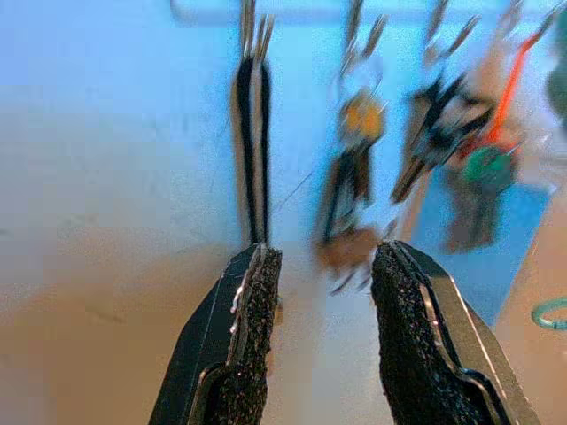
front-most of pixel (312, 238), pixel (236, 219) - Pixel (236, 219).
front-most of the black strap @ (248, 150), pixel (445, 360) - Pixel (445, 360).
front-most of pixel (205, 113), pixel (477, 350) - Pixel (477, 350).
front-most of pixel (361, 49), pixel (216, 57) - Pixel (216, 57).
